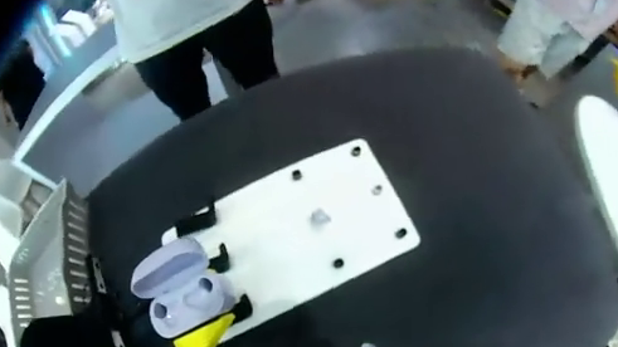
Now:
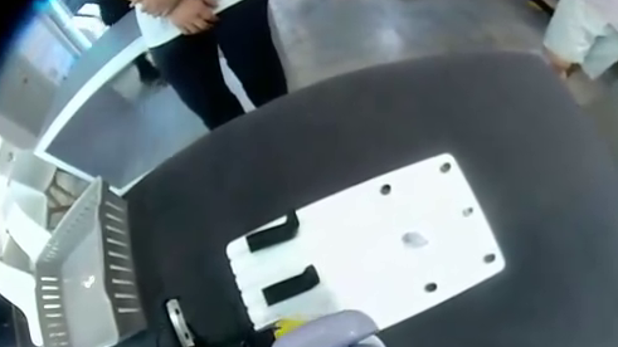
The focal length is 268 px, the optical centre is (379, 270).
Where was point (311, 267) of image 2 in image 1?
[222, 245]
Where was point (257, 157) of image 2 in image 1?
[193, 155]
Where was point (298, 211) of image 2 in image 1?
[221, 199]
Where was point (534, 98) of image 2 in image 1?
[462, 85]
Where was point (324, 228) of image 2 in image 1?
[240, 213]
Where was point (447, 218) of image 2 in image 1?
[354, 196]
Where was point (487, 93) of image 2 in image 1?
[411, 83]
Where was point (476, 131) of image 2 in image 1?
[394, 117]
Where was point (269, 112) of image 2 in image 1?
[208, 115]
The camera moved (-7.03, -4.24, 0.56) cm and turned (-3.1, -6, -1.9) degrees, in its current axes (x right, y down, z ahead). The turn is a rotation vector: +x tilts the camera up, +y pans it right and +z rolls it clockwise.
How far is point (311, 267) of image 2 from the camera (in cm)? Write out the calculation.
In image 1: (222, 245)
Lens distortion: too large to triangulate
Estimated depth ≈ 25.9 cm
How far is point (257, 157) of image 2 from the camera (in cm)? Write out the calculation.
In image 1: (193, 155)
Lens distortion: too large to triangulate
Estimated depth ≈ 29.4 cm
